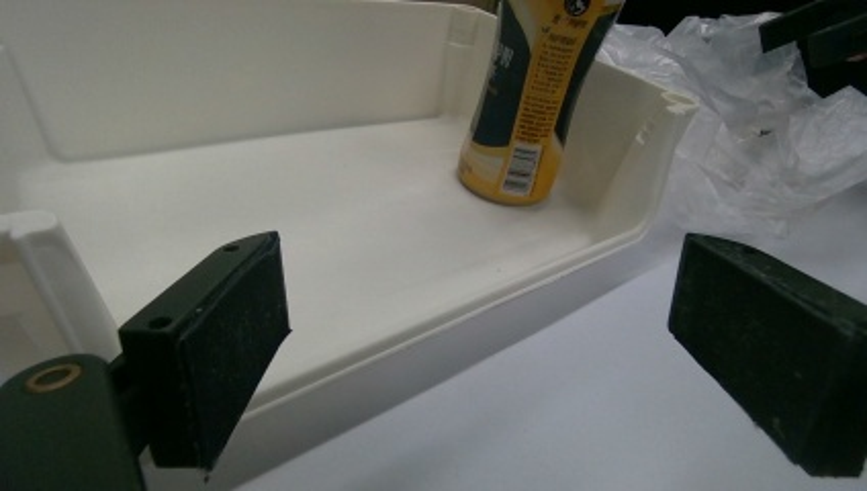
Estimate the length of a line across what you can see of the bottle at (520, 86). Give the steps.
Real span ≈ 5.0 cm
Edges: (487, 73), (572, 107)
Span in pixels = √((572 − 487)² + (107 − 73)²) = 92 px
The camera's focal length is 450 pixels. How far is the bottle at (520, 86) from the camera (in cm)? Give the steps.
Depth = focal length × real span / span in pixels = 450 × 5.0 / 92 = 24.5 cm
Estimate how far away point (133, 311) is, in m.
0.17
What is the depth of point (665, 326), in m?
0.21
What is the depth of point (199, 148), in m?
0.26
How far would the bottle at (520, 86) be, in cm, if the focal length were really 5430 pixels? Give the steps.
Depth = focal length × real span / span in pixels = 5430 × 5.0 / 92 = 295.1 cm
